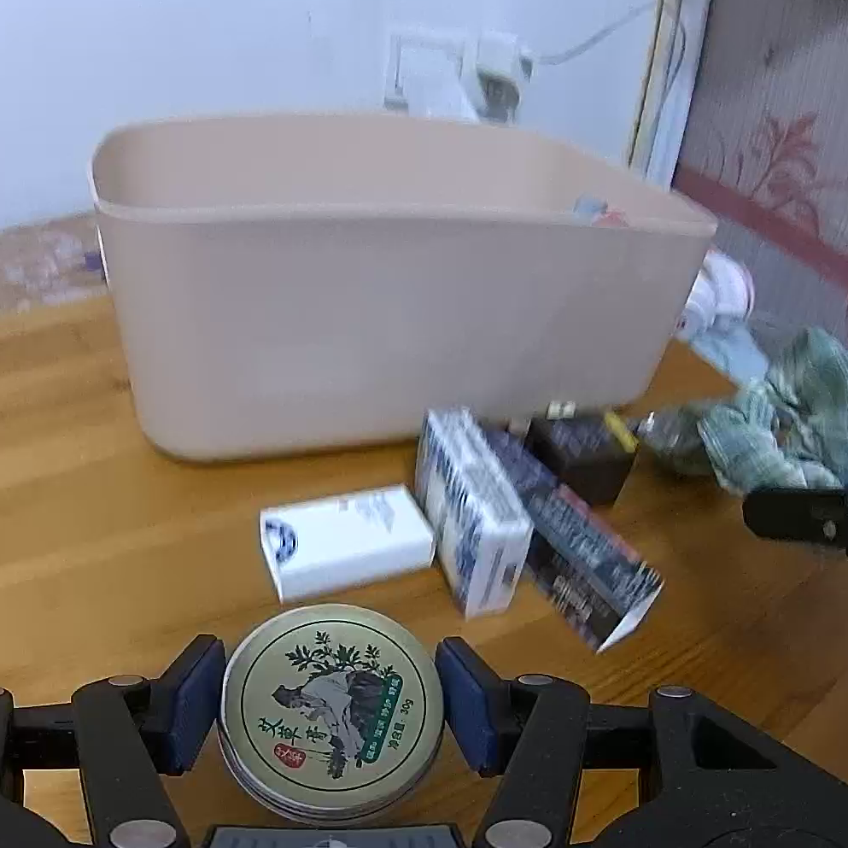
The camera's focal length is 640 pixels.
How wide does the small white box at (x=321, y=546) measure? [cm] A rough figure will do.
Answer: 4 centimetres
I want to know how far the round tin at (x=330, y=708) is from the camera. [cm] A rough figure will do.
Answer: 13 centimetres
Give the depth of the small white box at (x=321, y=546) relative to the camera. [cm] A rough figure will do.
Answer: 23 centimetres
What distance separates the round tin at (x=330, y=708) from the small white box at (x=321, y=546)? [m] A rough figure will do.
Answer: 0.10 metres
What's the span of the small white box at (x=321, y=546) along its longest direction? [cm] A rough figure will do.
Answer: 6 centimetres
